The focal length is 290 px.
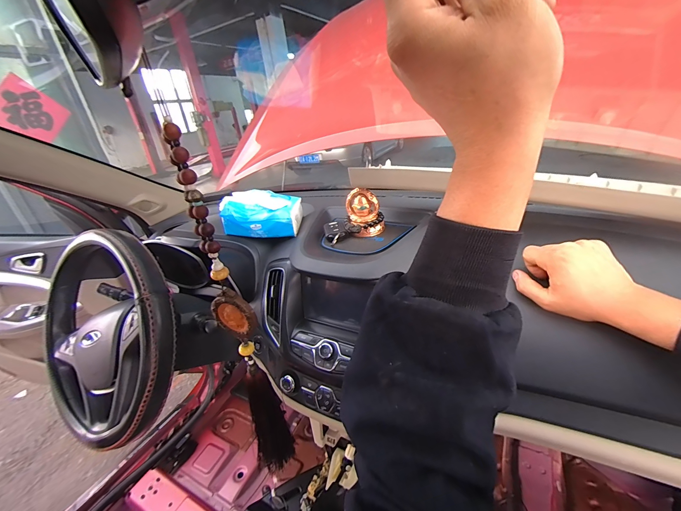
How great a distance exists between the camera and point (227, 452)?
1.079m

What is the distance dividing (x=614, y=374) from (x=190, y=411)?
1327 mm

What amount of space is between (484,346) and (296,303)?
0.406m

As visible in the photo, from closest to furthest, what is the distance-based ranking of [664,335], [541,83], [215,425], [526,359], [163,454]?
[541,83] → [664,335] → [526,359] → [163,454] → [215,425]

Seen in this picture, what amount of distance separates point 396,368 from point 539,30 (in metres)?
0.206

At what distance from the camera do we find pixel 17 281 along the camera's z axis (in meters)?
1.052

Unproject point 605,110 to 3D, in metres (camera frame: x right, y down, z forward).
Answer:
(0.391, -0.214, 0.433)

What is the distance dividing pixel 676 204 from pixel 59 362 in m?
1.057

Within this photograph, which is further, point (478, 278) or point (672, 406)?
point (672, 406)

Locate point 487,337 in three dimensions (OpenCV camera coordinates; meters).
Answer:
(0.091, 0.051, 0.181)

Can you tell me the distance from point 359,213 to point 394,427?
1.388 feet

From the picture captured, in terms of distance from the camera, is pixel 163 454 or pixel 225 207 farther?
pixel 163 454

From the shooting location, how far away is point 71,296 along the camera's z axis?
0.604 m

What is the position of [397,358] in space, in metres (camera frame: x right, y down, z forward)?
(0.041, 0.073, 0.208)

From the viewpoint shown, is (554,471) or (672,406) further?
(554,471)

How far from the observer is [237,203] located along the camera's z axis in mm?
614

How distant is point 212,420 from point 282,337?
881 mm

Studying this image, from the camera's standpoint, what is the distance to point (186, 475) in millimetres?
1014

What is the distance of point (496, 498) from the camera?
84.4 centimetres

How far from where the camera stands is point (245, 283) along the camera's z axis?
23.92 inches

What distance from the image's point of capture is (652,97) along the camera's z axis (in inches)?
16.41

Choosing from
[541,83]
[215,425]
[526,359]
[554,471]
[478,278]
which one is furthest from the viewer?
[215,425]

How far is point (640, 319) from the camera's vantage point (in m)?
0.331
